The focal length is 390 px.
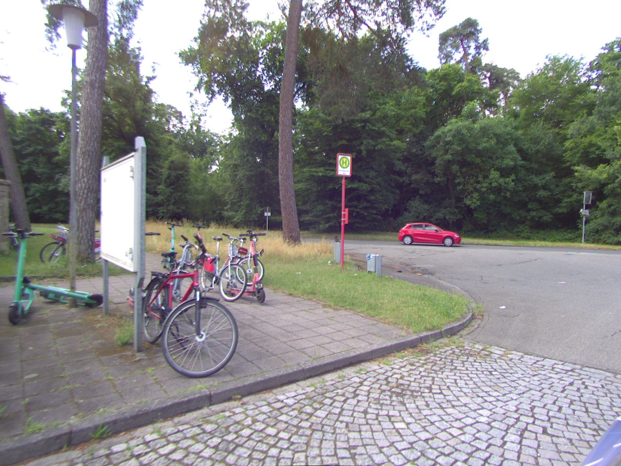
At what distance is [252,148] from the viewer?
37.7 metres

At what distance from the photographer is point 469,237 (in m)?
36.3

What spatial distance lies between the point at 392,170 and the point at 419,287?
3614 cm

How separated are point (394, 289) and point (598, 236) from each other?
33755mm

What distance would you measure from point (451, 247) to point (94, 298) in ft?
66.3

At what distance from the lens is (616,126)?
31460mm

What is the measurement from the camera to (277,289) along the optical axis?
8.08 m

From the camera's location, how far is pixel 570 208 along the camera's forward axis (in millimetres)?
34219

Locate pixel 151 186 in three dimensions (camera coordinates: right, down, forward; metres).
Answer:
(-17.27, -4.89, 42.33)

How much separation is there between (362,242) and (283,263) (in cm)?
1430

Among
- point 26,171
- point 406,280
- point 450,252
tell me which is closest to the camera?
point 406,280

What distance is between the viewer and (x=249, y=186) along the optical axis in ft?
119

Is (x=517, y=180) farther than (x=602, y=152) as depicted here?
Yes

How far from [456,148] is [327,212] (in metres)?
12.3

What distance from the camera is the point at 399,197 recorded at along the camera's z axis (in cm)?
4314

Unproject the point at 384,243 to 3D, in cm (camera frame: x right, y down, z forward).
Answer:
(495, 67, 2578)

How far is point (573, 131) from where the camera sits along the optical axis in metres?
34.5

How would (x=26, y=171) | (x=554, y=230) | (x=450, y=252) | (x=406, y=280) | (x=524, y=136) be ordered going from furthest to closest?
(x=26, y=171) → (x=524, y=136) → (x=554, y=230) → (x=450, y=252) → (x=406, y=280)

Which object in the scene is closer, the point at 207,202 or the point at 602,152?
the point at 602,152

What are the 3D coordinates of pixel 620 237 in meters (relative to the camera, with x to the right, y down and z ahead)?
(24.40, 0.38, 29.76)

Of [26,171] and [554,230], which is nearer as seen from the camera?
[554,230]

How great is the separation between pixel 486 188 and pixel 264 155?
23.0 m

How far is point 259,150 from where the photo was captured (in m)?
36.3
